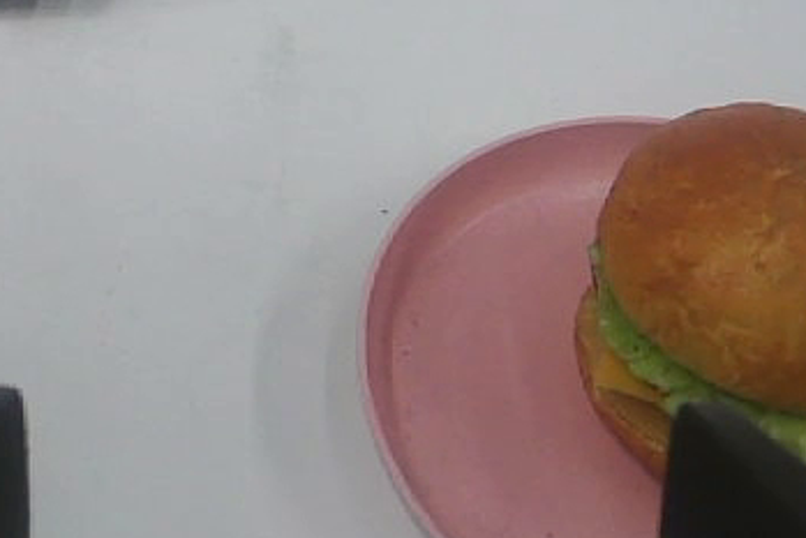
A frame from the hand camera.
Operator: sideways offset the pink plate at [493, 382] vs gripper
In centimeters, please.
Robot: Right by 5.1 centimeters
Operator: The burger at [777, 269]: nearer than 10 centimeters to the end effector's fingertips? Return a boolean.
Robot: False
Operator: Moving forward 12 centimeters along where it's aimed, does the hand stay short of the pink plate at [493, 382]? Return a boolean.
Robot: True
